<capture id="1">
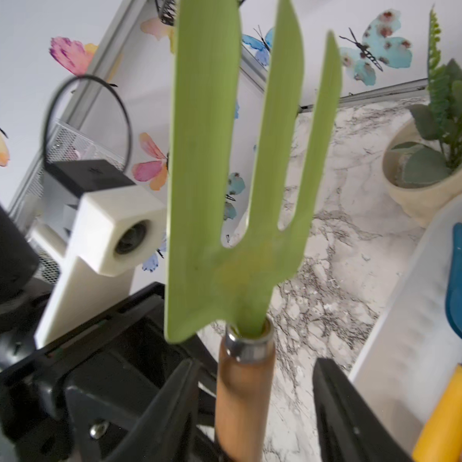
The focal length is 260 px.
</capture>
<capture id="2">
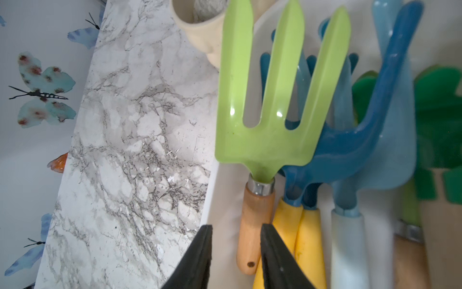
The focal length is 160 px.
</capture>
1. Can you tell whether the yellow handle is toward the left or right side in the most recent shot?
right
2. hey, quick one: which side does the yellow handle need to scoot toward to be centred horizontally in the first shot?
left
